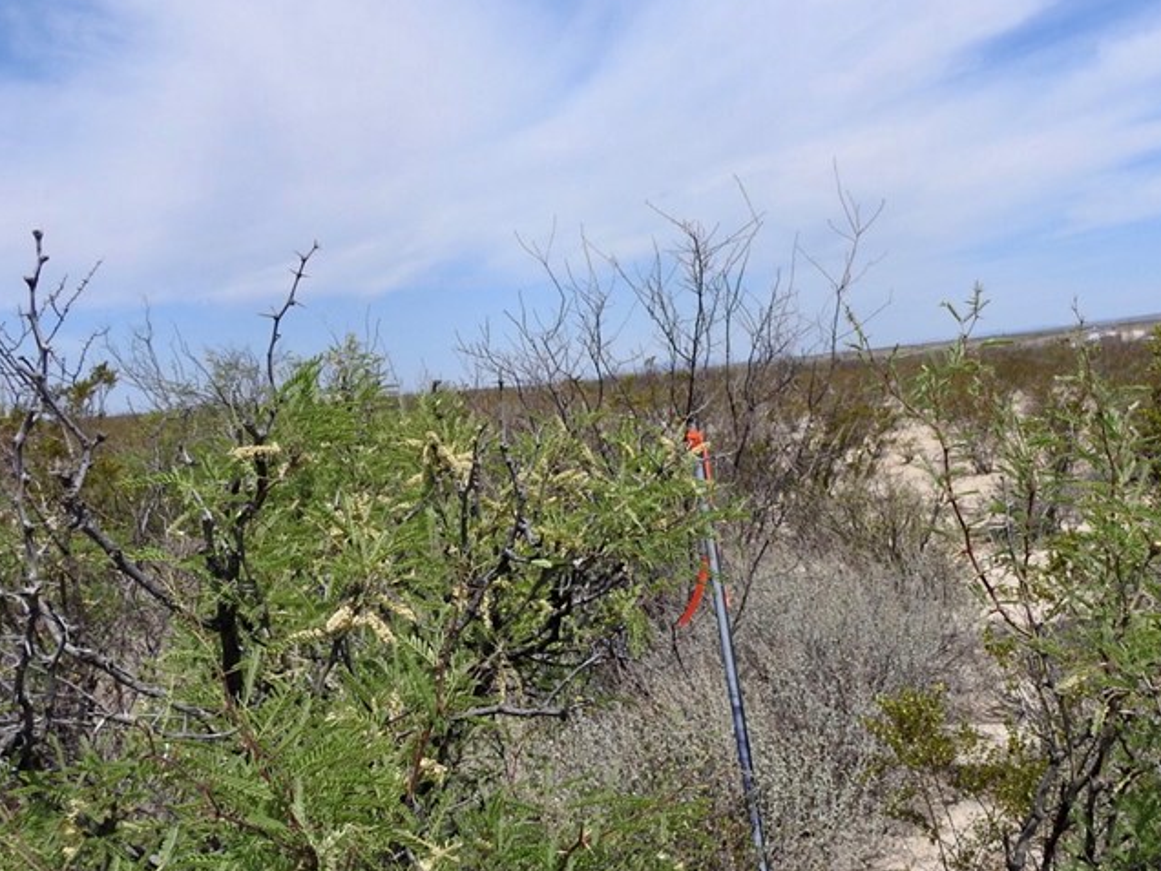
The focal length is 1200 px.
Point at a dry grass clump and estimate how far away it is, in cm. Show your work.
Location: (787, 713)
Edge pixels: (623, 791), (957, 581)
Apparent span = √((957 − 623)² + (791 − 581)²) = 395 px
Actual span ≈ 113.4 cm
Distance = focal length × actual span / apparent span = 1200 × 113.4 / 395 = 344.5 cm
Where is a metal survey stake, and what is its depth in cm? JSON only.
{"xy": [732, 674], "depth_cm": 271.9}
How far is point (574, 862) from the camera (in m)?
1.510
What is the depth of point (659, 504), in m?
1.860
